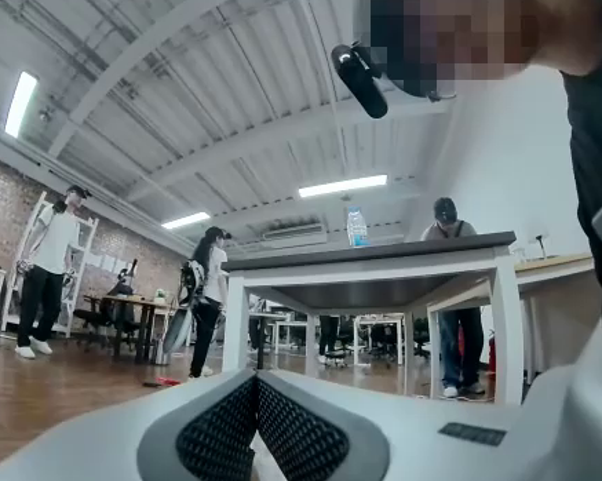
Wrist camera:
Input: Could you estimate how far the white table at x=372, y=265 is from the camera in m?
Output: 0.50 m
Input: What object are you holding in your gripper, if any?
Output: Nothing that I can see
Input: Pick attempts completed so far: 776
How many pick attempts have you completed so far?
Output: I have completed 776 pick attempts so far.
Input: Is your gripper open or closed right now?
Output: My gripper looks closed, with the far ends of its black pads meeting.
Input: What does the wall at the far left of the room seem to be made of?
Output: The wall on the left seems to be made of brick.
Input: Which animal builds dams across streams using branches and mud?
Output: Beavers build dams across streams using branches and mud.
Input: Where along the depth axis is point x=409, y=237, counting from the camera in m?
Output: 5.02 m
